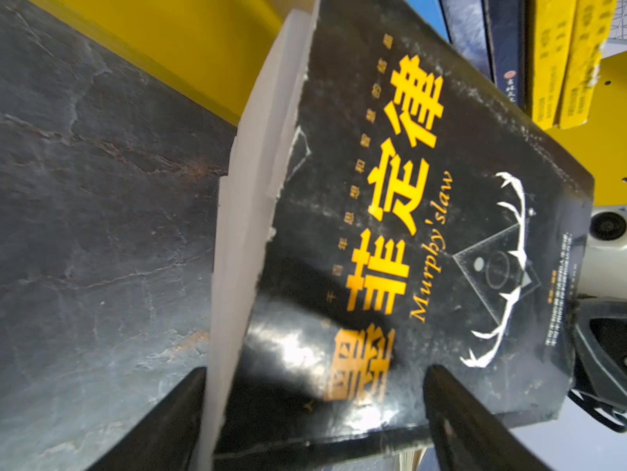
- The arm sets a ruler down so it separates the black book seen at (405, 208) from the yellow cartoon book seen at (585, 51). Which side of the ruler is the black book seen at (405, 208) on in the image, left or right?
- Left
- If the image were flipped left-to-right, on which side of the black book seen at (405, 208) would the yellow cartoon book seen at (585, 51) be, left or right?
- Left
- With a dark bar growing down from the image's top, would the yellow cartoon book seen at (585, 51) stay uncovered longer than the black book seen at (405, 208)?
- No
